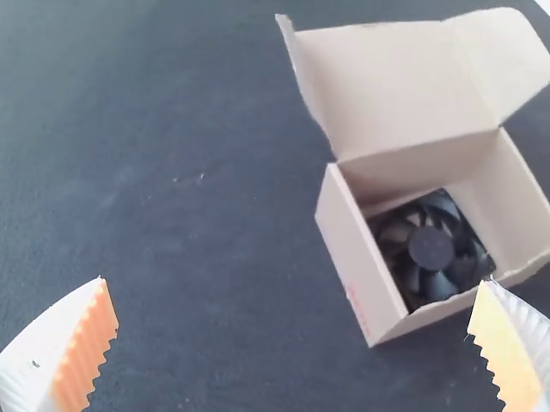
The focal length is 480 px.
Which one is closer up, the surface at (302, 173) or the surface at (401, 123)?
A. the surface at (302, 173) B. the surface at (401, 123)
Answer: B.
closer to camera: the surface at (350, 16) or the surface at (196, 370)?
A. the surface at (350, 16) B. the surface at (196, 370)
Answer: B.
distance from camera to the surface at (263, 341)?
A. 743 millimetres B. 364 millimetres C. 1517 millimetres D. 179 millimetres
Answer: B.
